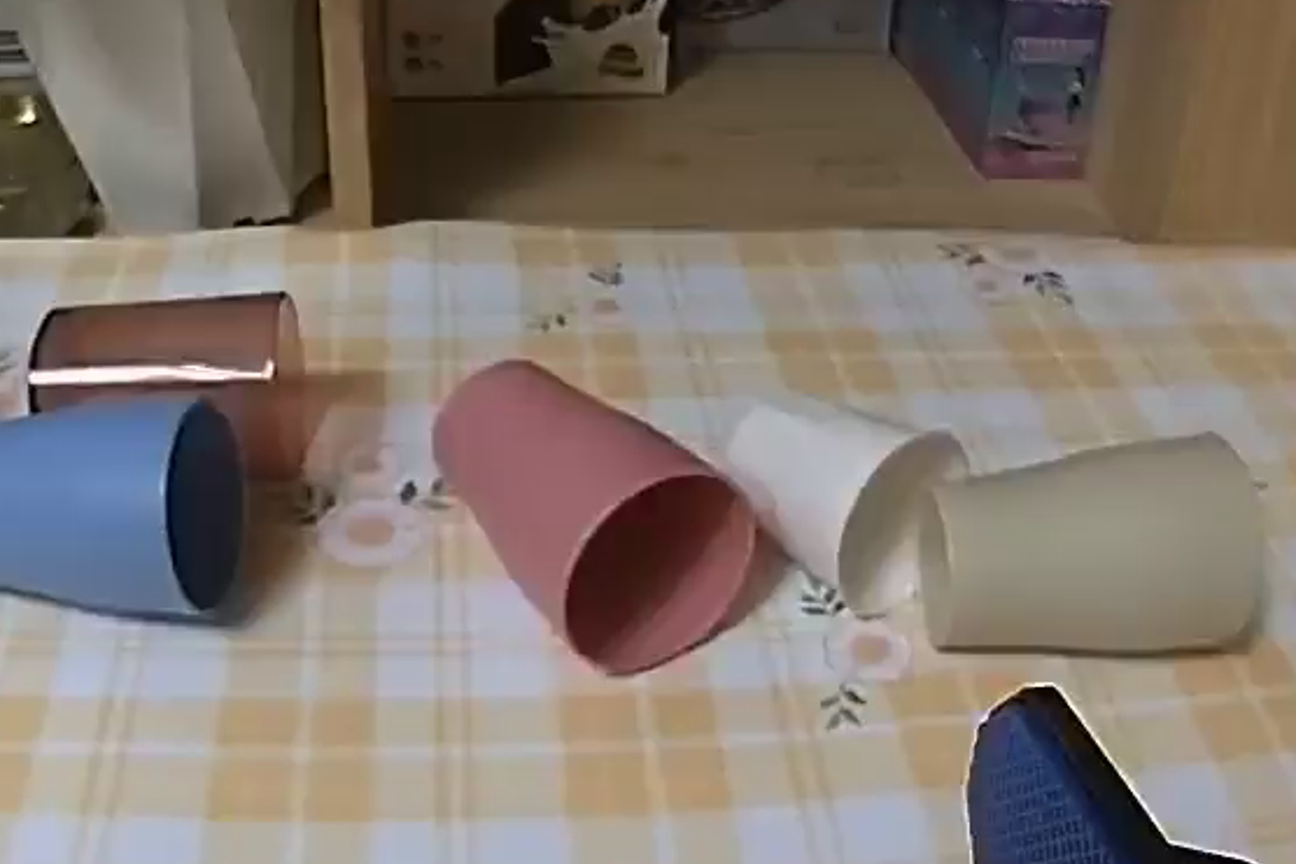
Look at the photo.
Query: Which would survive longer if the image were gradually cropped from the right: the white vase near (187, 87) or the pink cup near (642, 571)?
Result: the white vase
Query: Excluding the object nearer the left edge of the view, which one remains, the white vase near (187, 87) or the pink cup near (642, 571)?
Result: the pink cup
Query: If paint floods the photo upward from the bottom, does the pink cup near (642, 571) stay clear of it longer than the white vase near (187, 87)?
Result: no
